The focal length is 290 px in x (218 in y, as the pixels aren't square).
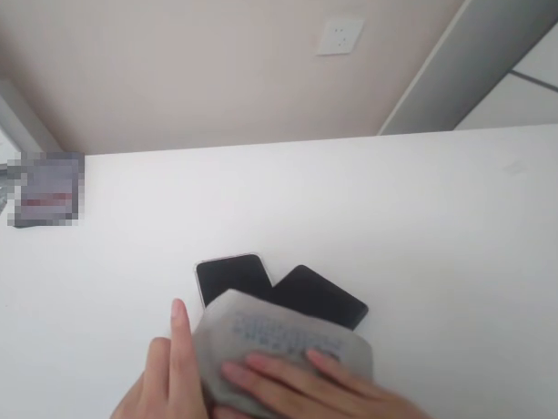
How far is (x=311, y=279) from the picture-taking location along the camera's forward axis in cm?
30.3

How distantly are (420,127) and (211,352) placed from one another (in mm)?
908

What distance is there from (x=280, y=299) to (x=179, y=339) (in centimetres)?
10.4

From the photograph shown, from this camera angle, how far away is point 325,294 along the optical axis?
0.961 feet

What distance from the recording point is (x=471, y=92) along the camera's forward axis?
2.499 ft

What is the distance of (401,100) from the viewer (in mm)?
901

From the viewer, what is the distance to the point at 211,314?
0.26 meters

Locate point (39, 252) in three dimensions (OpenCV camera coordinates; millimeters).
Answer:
(-269, 68, 282)

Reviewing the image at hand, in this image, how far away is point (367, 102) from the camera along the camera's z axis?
0.85m

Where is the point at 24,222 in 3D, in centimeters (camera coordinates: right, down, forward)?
(-33.1, 2.7, 31.6)

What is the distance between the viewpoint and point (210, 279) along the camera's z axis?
289 millimetres

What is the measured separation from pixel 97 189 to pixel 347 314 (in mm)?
357

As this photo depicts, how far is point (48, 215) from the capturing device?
325mm

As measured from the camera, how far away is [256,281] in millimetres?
295

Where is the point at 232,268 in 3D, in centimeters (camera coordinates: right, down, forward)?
(-4.9, 7.8, 30.1)

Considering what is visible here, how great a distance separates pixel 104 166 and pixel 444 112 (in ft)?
2.76
